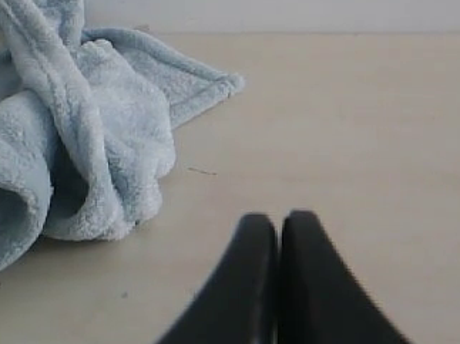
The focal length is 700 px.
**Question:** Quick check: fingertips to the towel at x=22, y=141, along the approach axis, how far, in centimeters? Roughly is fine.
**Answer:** Roughly 24 cm.

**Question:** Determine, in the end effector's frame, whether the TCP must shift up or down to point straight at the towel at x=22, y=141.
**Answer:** Down.

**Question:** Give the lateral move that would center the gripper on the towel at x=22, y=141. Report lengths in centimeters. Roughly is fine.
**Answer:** 14 cm to the left.

